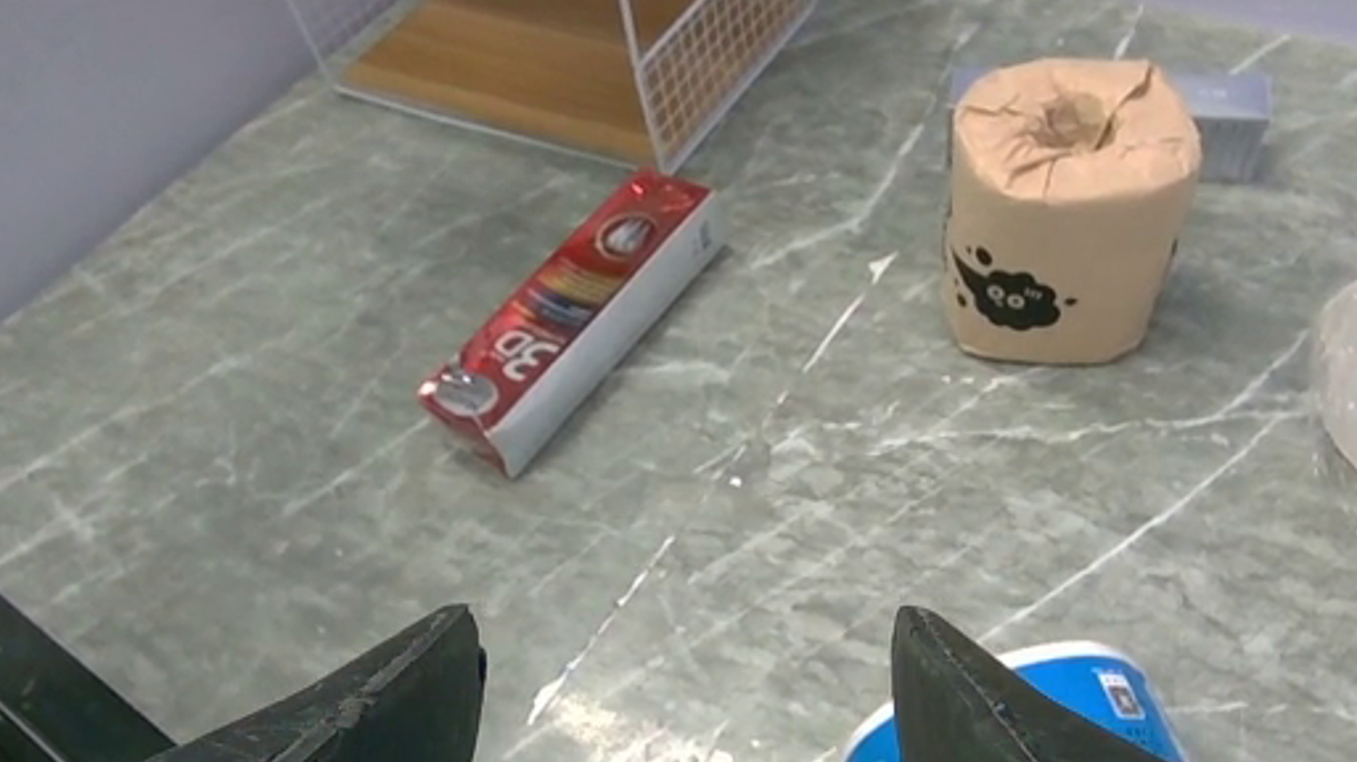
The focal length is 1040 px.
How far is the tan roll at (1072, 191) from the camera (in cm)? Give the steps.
Actual size ≈ 13.8 cm
Endpoints: (1062, 361), (1081, 62)
Size in the image = √((1081 − 1062)² + (361 − 62)²) = 300 px
Distance = focal length × actual size / size in the image = 1040 × 13.8 / 300 = 47.8 cm
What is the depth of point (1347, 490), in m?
0.464
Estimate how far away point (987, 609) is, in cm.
46.1
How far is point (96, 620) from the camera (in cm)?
54.0
